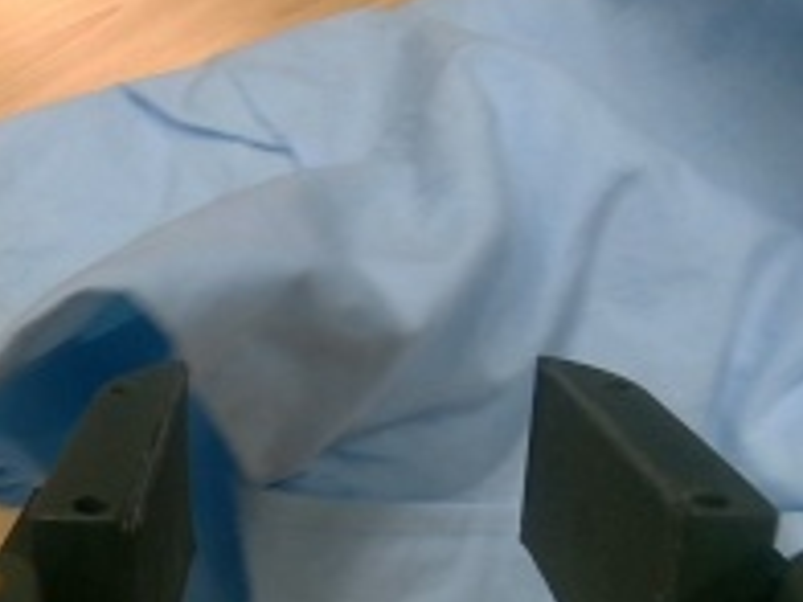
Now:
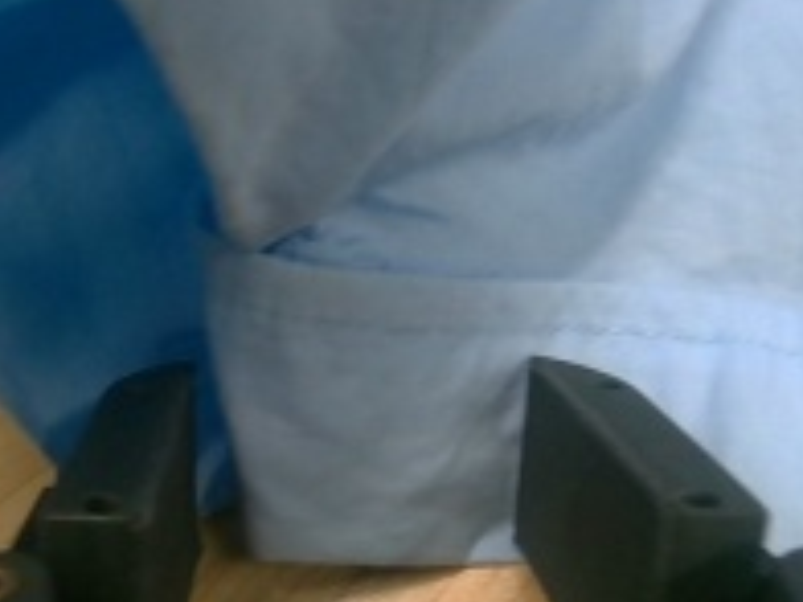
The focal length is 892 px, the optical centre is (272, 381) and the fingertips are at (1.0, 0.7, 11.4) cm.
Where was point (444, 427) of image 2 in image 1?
[388, 595]
